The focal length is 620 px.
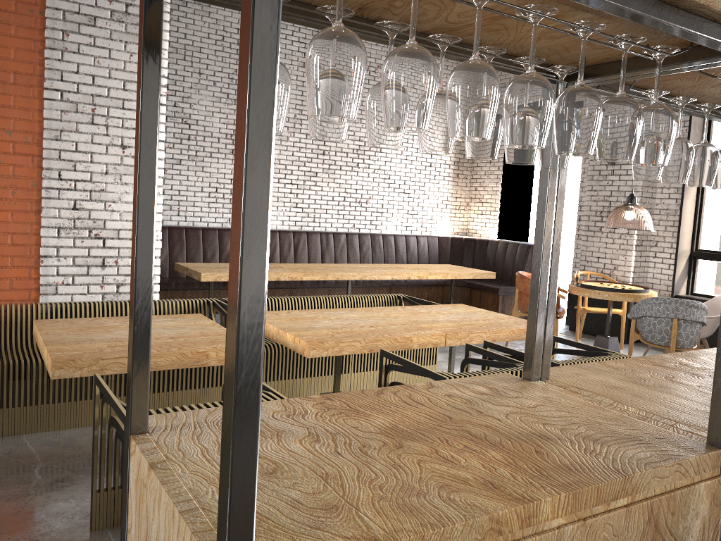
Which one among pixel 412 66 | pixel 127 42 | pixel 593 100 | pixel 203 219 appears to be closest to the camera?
pixel 412 66

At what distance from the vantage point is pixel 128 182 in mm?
4676

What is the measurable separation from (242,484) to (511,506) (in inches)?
20.4

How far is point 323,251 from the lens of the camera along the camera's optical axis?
29.8ft

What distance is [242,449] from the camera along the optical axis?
2.60 ft

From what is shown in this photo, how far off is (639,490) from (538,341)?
2.23 ft

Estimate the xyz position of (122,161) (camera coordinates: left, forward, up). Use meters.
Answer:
(1.77, 4.64, 0.71)

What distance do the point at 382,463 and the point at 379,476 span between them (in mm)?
63

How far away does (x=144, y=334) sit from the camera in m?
1.28

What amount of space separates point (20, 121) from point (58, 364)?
225 centimetres

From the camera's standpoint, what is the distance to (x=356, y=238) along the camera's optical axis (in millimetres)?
9425

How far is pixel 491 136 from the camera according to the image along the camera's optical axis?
153cm

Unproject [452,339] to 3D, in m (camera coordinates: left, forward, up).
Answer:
(-0.60, 4.08, -0.54)

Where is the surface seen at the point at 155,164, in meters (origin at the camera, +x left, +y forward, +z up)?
(0.41, 1.26, 0.19)

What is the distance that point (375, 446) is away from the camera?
131 cm

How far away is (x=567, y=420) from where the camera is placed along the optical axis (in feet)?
5.13

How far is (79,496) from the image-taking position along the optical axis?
124 inches

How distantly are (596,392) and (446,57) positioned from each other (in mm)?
1052

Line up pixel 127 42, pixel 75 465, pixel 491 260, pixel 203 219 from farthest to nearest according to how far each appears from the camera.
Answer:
1. pixel 491 260
2. pixel 203 219
3. pixel 127 42
4. pixel 75 465

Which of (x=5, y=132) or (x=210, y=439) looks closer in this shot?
(x=210, y=439)

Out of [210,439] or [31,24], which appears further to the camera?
[31,24]

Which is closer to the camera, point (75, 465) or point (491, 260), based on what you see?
point (75, 465)

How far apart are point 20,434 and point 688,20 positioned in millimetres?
4113
